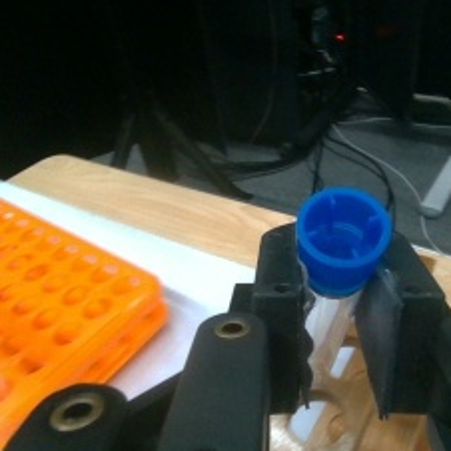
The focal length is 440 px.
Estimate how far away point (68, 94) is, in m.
1.326
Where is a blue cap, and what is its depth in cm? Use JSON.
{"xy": [344, 228], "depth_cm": 8.3}
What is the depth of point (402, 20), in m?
1.447
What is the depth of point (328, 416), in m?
0.165
